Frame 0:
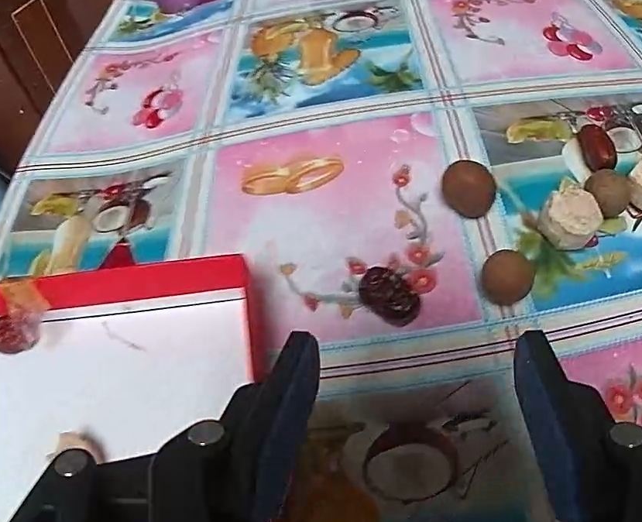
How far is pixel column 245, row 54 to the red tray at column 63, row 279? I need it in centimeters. 21.2
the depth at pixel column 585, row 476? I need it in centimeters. 6.5
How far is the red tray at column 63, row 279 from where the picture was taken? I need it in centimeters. 19.4
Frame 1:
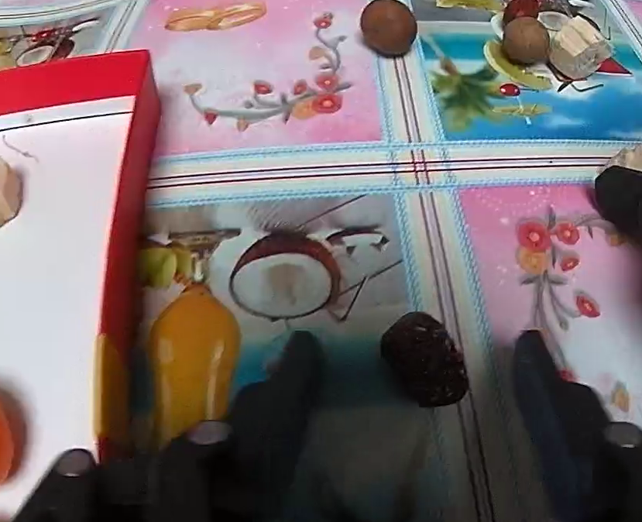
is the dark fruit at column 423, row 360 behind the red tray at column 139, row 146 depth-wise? no
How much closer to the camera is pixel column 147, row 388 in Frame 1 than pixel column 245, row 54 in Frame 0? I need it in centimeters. 19.3
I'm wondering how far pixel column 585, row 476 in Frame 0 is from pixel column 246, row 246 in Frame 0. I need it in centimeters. 18.5
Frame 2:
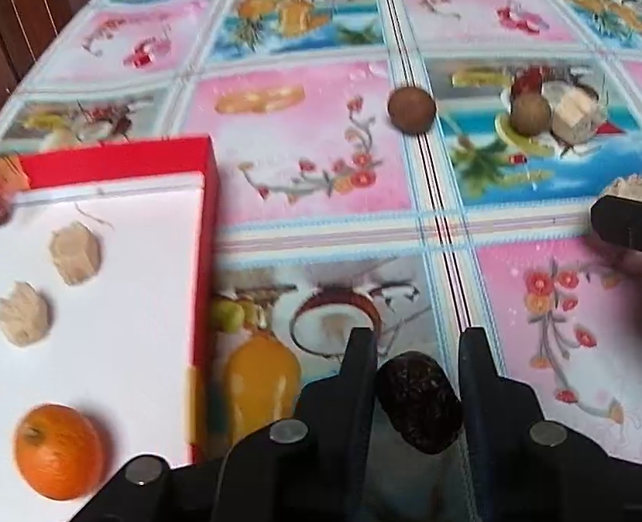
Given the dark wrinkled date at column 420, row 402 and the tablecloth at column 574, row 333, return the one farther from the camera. tablecloth
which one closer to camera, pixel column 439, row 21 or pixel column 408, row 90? pixel column 408, row 90
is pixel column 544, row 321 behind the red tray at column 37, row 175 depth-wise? no
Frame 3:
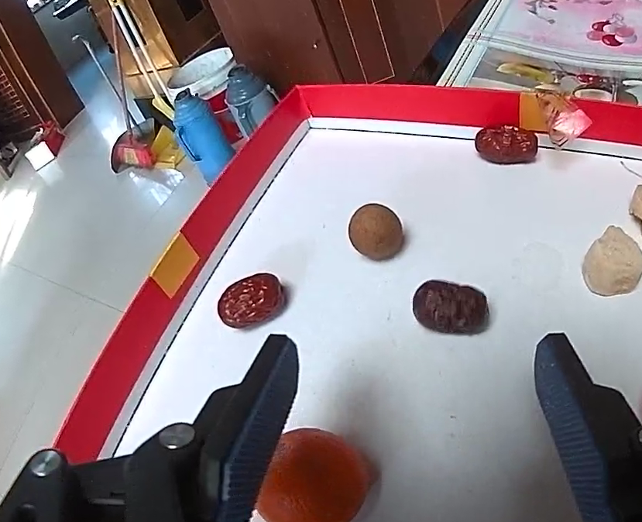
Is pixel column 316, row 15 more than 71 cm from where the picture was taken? yes
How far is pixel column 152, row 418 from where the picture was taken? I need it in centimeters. 18.3
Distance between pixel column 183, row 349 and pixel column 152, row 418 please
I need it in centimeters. 3.3
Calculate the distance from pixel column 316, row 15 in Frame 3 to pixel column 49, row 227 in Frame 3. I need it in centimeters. 161.5
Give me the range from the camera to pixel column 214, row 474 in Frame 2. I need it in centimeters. 8.0
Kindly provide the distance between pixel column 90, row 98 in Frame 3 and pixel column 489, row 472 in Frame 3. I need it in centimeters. 382.4
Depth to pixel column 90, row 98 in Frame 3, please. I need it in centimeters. 322.2
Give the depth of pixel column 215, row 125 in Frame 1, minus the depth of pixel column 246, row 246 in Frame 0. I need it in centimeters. -4.8
